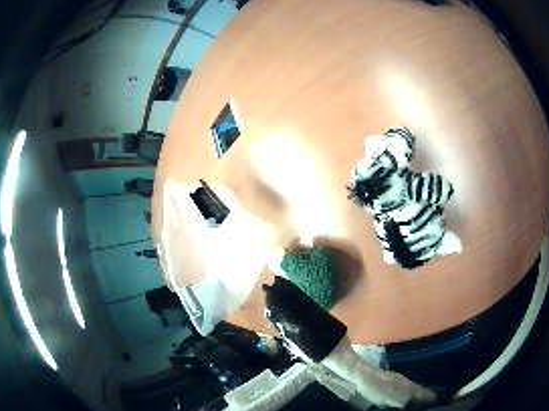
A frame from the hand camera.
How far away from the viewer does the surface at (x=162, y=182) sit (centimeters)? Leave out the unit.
113
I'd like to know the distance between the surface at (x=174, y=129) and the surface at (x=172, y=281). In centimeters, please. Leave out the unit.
90
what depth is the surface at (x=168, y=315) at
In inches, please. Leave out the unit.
112
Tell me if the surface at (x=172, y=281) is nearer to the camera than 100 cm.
yes
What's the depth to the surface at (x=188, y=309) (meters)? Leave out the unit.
0.44
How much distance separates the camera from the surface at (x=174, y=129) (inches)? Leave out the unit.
33
